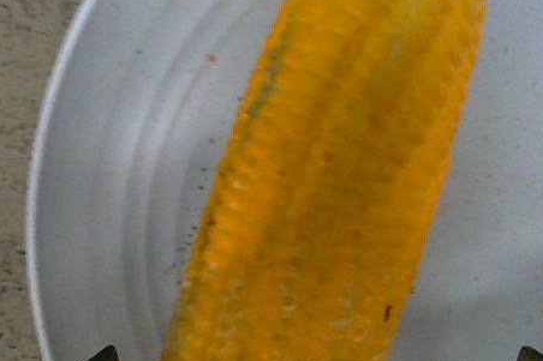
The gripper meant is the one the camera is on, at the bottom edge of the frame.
Compute the left/right, up/down and forward/back components of the move to the corn, in the hand frame. In centimeters, please. -> right: 0.1, up: 3.2, forward: 0.3
